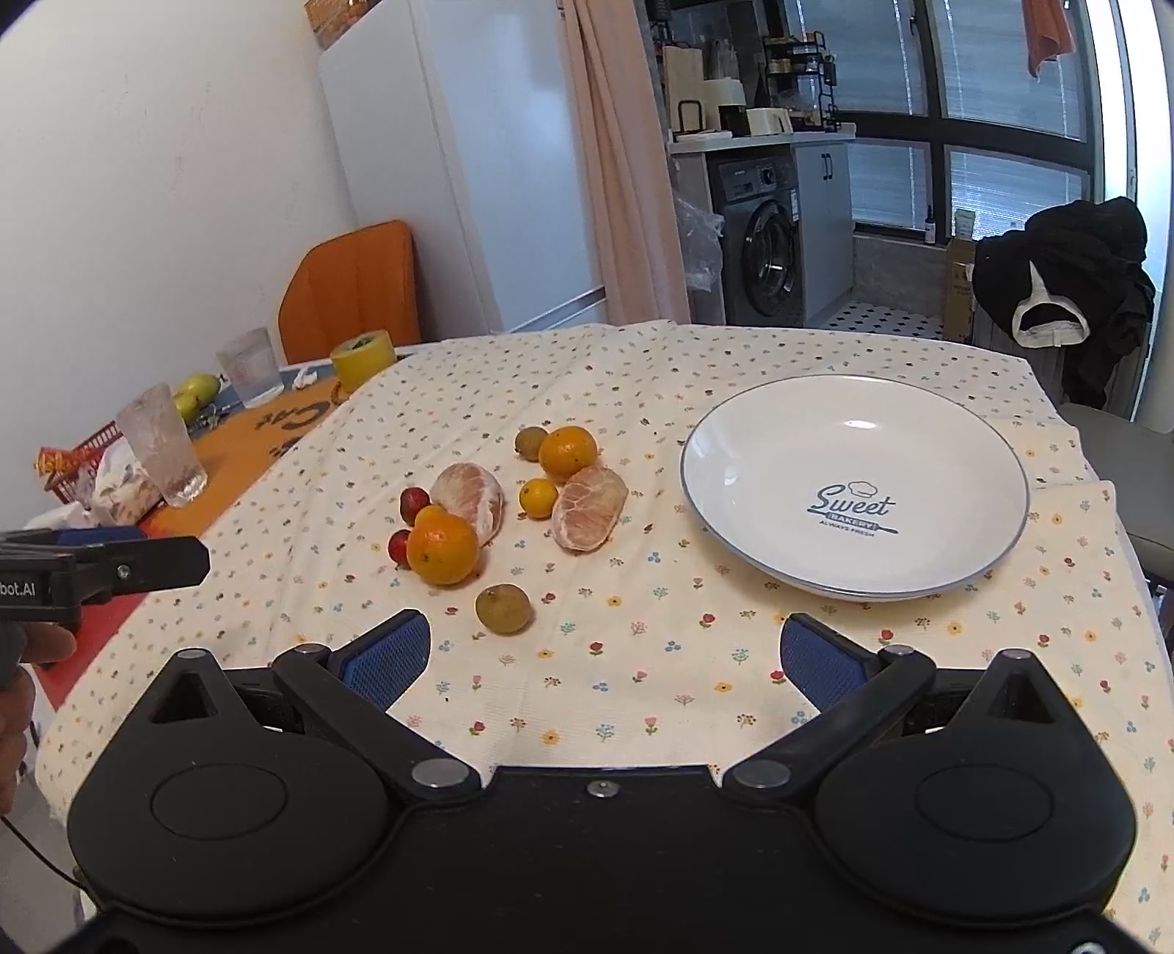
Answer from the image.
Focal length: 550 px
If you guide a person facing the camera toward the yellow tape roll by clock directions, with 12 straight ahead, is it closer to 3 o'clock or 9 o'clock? 3 o'clock.
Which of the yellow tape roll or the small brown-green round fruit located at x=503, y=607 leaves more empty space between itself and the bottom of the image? The yellow tape roll.
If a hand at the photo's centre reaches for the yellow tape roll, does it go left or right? Left.
